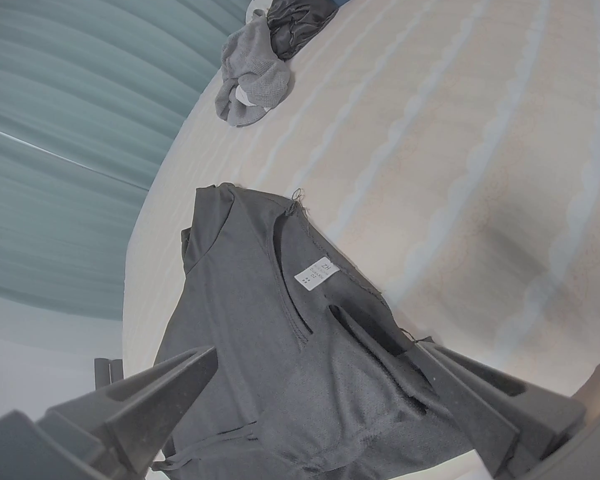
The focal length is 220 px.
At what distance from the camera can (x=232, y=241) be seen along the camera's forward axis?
0.287 meters

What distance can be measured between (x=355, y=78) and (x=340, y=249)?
214 millimetres

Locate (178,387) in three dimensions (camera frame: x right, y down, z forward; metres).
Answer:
(-0.044, 0.053, 0.063)

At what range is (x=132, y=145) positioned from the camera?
121.5 centimetres

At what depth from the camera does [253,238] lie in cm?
25.6

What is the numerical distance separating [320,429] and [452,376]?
12.6 centimetres

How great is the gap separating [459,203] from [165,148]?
1740 mm

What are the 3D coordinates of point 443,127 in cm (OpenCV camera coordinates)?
(11.6, -9.2, 14.3)

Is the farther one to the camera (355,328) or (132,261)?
(132,261)

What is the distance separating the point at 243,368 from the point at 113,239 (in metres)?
2.029

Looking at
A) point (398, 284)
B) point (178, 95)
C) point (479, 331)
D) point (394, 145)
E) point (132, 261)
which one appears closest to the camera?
point (479, 331)

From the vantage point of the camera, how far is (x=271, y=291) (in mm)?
215

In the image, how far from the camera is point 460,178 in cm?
12.8

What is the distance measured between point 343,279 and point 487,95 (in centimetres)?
19.6

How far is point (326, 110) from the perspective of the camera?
24.1 centimetres

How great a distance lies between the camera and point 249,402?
193mm

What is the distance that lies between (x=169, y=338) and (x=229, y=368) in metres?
0.236

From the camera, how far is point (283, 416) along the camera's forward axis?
153mm

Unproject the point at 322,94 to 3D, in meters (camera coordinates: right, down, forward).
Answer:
(0.029, -0.197, 0.257)

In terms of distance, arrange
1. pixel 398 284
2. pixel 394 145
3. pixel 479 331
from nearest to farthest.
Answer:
1. pixel 479 331
2. pixel 398 284
3. pixel 394 145

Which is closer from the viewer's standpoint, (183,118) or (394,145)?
(394,145)

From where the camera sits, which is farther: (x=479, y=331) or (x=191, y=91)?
(x=191, y=91)

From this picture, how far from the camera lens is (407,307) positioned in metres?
0.134
